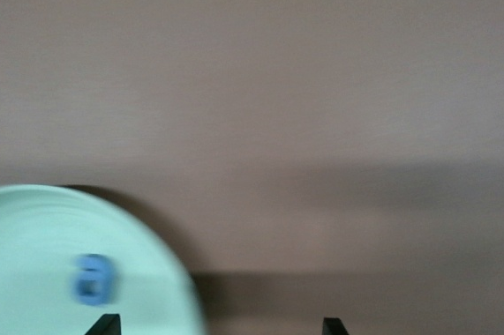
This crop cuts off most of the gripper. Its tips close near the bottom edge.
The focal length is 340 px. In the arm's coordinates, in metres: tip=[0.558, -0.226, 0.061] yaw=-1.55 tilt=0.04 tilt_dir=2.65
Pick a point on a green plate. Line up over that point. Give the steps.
Green plate: pixel (24, 234)
Spot straight below the gripper: (230, 284)
Error right in the picture ≈ -0.136 m
Error up in the picture ≈ 0.038 m
Picture right, in the arm's axes = (cos(yaw), sin(yaw)) = (cos(-1.55), sin(-1.55)) = (0.021, -1.000)
Picture up, in the arm's axes = (-sin(yaw), cos(yaw)) = (1.000, 0.021)
Move = error right × picture right + error up × picture up = -0.136 × (0.021, -1.000) + 0.038 × (1.000, 0.021) = (0.035, 0.137) m
Goal = tip + move = (0.558, -0.226) + (0.035, 0.137) = (0.593, -0.089) m
Length of the move = √(0.035² + 0.137²) = 0.141 m
Lined up before the move (within 0.02 m)? 0.141 ≥ 0.02, so no
